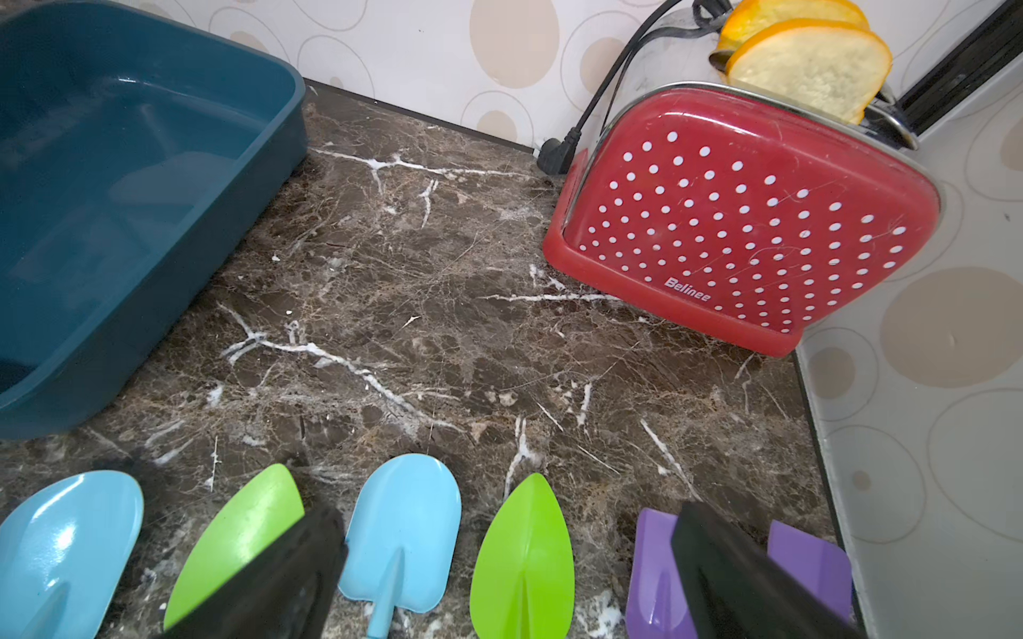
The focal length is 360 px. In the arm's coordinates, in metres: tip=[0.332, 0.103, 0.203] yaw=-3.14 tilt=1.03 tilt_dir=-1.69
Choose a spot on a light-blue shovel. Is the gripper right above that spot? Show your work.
Light-blue shovel: pixel (404, 532)
Where the gripper would land: (459, 543)
Offset right in the picture: about -0.038 m
Offset up in the picture: about 0.005 m
Picture right, in the arm's axes = (cos(yaw), sin(yaw)) = (cos(-3.14), sin(-3.14)) = (-1.000, -0.002)
Picture up, in the arm's axes = (-sin(yaw), cos(yaw)) = (0.002, -1.000)
Move = offset right * picture right + offset up * picture up = -0.038 * (-1.000, -0.002) + 0.005 * (0.002, -1.000) = (0.038, -0.005) m
Target = tip + move = (0.332, 0.103) + (0.038, -0.005) = (0.370, 0.098) m
Length of the move = sqrt(0.038^2 + (-0.005)^2) = 0.038 m
Lined up (within 0.02 m)? 0.038 >= 0.02, so no
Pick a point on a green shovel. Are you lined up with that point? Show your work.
Green shovel: pixel (522, 553)
Where the gripper would land: (459, 543)
Offset right in the picture: about 0.045 m
Offset up in the picture: about -0.005 m
Picture right, in the arm's axes = (cos(yaw), sin(yaw)) = (cos(-3.14), sin(-3.14)) = (-1.000, -0.002)
Picture up, in the arm's axes = (-sin(yaw), cos(yaw)) = (0.002, -1.000)
Move = offset right * picture right + offset up * picture up = 0.045 * (-1.000, -0.002) + (-0.005) * (0.002, -1.000) = (-0.045, 0.005) m
Target = tip + move = (0.332, 0.103) + (-0.045, 0.005) = (0.287, 0.108) m
Length of the move = sqrt((-0.045)^2 + 0.005^2) = 0.045 m
Lined up (within 0.02 m)? 0.045 >= 0.02, so no
